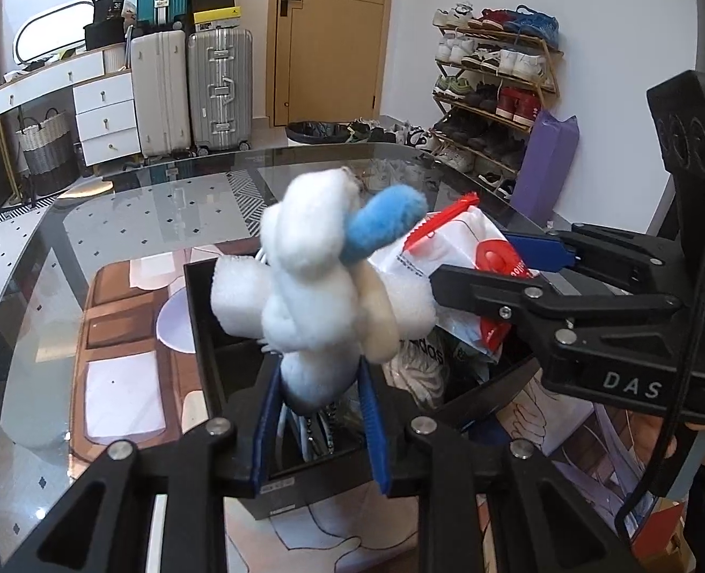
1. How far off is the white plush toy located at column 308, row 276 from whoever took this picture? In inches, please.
3.4 in
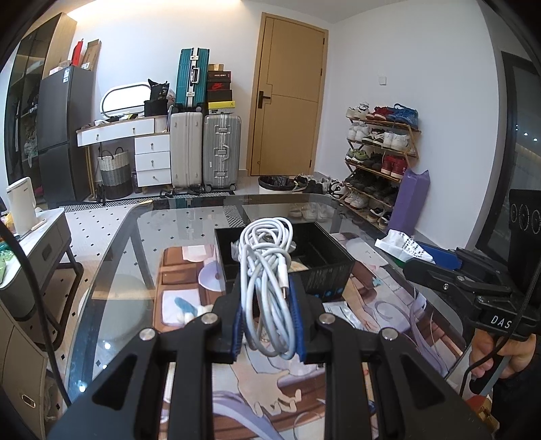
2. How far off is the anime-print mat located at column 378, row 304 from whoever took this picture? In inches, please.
11.2 in
